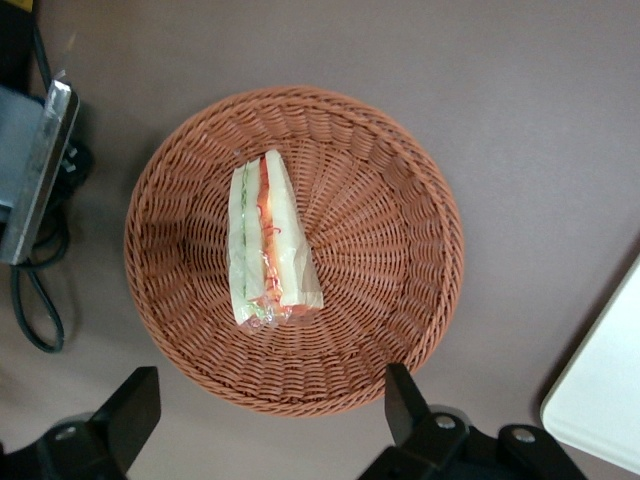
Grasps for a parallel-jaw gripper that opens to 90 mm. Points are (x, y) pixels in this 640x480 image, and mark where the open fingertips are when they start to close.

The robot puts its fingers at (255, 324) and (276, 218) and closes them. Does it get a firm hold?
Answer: No

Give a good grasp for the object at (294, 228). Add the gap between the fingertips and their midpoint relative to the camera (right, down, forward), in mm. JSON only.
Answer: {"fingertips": [[218, 283], [313, 261]], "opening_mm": 74, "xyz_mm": [-42, 20, 284]}

